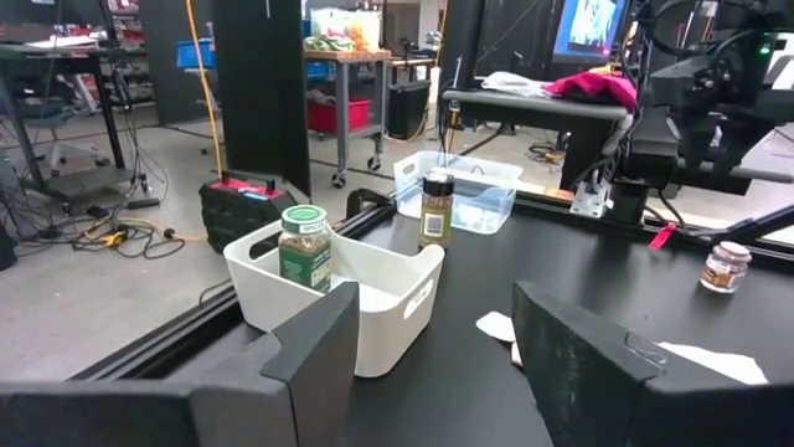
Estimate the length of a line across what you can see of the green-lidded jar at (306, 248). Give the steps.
True size: about 5.3 cm
Edge pixels: (278, 248), (330, 248)
Size in the image = 330 - 278 = 52 px
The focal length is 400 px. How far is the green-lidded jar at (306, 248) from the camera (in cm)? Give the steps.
Depth = focal length * true size / size in the image = 400 * 5.3 / 52 = 40.8 cm
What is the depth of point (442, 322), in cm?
43.8
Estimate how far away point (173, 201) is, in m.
2.838
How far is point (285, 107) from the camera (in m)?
2.751
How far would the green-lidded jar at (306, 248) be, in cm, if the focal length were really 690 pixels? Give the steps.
Depth = focal length * true size / size in the image = 690 * 5.3 / 52 = 70.3 cm
